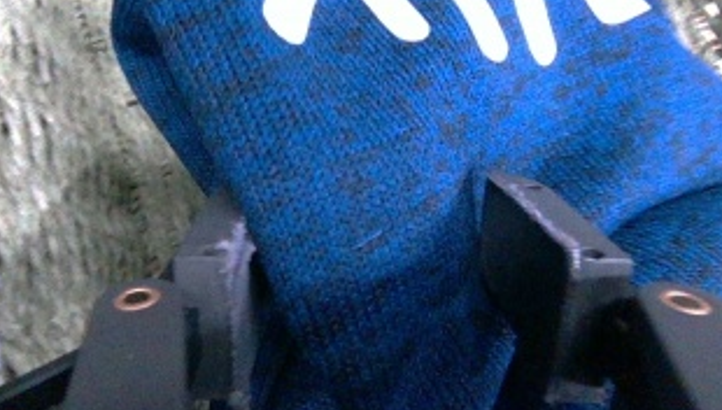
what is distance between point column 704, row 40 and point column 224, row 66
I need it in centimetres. 23.7 centimetres
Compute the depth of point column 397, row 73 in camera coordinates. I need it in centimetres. 9.5 centimetres
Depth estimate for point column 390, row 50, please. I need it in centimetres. 9.7 centimetres
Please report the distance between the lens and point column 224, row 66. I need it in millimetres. 86 millimetres
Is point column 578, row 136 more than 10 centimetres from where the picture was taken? Yes
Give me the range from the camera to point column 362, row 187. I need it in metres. 0.086 metres
